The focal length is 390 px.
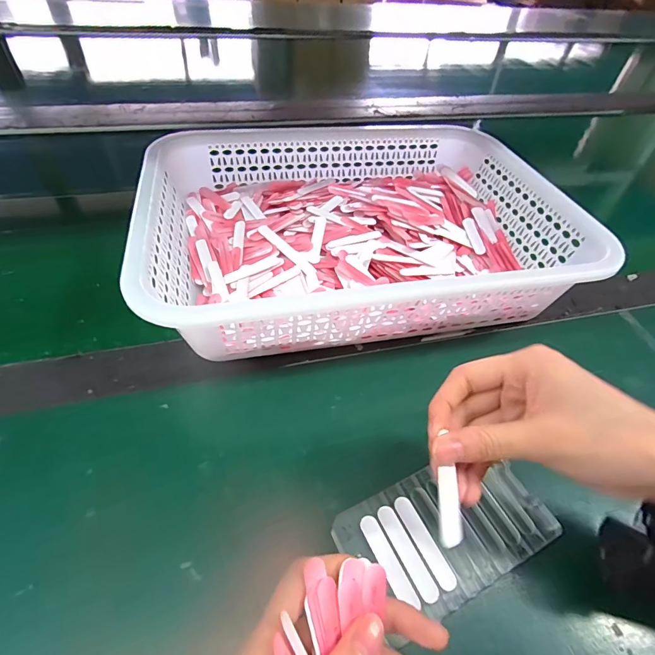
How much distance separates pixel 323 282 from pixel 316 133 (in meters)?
0.18

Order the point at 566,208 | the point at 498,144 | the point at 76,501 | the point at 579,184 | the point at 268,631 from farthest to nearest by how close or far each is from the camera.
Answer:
the point at 579,184 → the point at 498,144 → the point at 566,208 → the point at 76,501 → the point at 268,631

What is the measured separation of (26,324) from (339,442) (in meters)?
0.27

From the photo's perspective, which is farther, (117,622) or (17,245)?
(17,245)

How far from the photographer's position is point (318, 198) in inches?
15.53

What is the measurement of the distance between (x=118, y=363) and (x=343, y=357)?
0.17 meters

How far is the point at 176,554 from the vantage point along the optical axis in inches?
8.66

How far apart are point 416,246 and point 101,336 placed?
28.4 cm

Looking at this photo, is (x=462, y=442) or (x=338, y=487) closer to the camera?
(x=462, y=442)

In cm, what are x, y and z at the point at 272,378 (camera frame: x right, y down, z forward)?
(-4.1, 3.9, 29.3)

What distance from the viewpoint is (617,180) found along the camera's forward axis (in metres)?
1.40

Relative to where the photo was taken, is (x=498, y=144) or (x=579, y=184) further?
(x=579, y=184)

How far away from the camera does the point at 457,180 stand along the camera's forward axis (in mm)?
445

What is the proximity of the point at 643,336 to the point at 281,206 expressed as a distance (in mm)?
355

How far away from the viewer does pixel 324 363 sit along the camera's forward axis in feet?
1.01

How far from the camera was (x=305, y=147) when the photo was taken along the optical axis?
415 millimetres

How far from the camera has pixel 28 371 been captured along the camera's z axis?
0.28 meters

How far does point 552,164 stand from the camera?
4.888 ft

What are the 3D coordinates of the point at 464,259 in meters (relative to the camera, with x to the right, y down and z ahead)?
(0.134, -0.066, 0.382)

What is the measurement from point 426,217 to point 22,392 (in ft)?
1.23

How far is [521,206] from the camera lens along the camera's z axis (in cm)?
38.1

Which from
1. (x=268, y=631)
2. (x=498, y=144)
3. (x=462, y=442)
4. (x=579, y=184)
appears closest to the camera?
(x=268, y=631)

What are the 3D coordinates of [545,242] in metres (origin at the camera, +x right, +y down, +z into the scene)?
(0.197, -0.077, 0.354)
